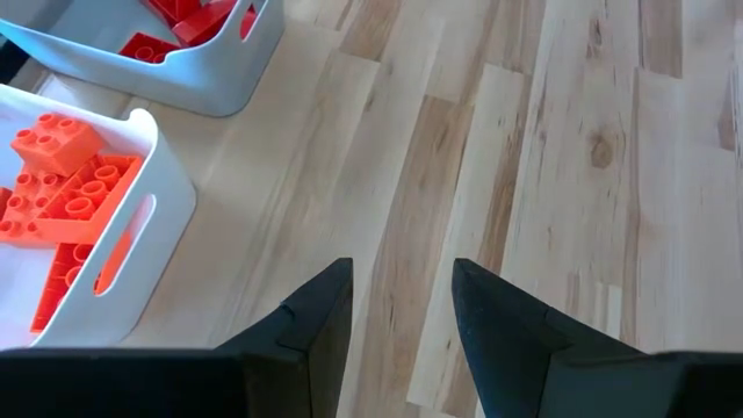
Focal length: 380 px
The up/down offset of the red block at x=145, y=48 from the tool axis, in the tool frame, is 7.6 cm up.
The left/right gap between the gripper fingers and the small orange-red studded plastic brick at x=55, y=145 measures 20.3 cm left.
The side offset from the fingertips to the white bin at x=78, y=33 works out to 25.5 cm left.
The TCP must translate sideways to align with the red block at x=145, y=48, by 18.5 cm left.
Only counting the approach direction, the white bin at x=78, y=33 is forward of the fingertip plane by 24.1 cm.
